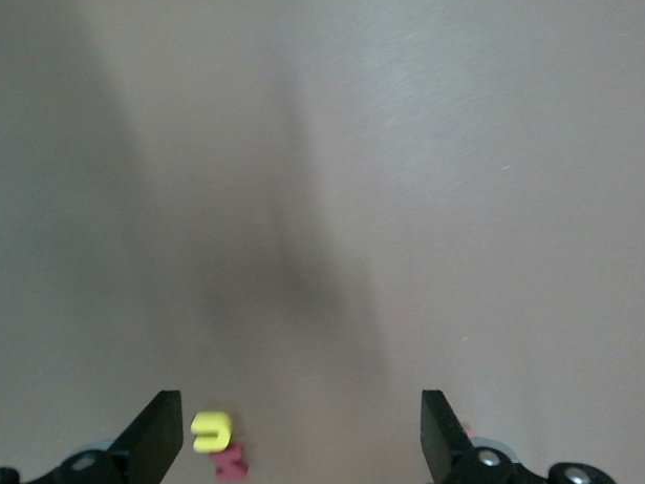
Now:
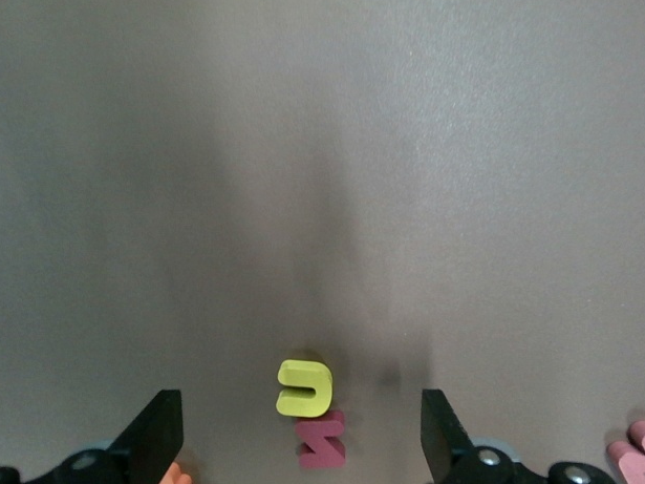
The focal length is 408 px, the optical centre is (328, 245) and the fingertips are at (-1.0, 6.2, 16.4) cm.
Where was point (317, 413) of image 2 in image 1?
[221, 448]
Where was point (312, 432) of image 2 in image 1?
[220, 460]
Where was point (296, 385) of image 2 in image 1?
[205, 432]
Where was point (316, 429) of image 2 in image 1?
[223, 458]
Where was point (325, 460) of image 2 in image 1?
[232, 477]
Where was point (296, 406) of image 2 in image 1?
[205, 446]
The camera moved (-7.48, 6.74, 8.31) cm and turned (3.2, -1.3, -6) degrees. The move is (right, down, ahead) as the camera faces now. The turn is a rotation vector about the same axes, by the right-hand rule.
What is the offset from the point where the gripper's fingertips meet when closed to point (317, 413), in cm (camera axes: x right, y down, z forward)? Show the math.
In image 1: (221, 448)
Lens distortion: small
With the camera's turn undone = (221, 448) rotated by (-3.2, 1.3, 6) degrees = (206, 464)
Parallax in x = 206 - 317 = -111 px
Pixels from centre = 206 - 328 = -122 px
Depth = (focal length * move right - pixels from centre * move ahead) / parallax = (408 * (-7.48) - (-122) * 8.31) / (-111) = (-3051.84 - (-1013.82)) / (-111) = -2038.02 / (-111) = 18.4 cm
Right of the camera = (x - centre x) * depth / focal length = (317 - 328) * 18.4 / 408 = -0.5 cm
Down from the camera = (y - centre y) * depth / focal length = (413 - 245) * 18.4 / 408 = 7.6 cm
Offset = (right, down, depth) - fingertips = (-0.5, 7.6, 18.4) - (-1.0, 6.2, 16.4) = (0.5, 1.4, 2.0) cm
Between the fingers? no
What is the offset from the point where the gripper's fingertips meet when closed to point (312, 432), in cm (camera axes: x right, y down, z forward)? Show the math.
In image 1: (220, 460)
Lens distortion: small
With the camera's turn undone = (220, 460) rotated by (-3.2, 1.3, 6) degrees = (203, 476)
Parallax in x = 203 - 312 = -109 px
Pixels from centre = 203 - 328 = -125 px
Depth = (focal length * move right - pixels from centre * move ahead) / parallax = (408 * (-7.48) - (-125) * 8.31) / (-109) = (-3051.84 - (-1038.75)) / (-109) = -2013.09 / (-109) = 18.5 cm
Right of the camera = (x - centre x) * depth / focal length = (312 - 328) * 18.5 / 408 = -0.7 cm
Down from the camera = (y - centre y) * depth / focal length = (432 - 245) * 18.5 / 408 = 8.5 cm
Offset = (right, down, depth) - fingertips = (-0.7, 8.5, 18.5) - (-1.0, 6.2, 16.4) = (0.3, 2.3, 2.1) cm
Between the fingers? no
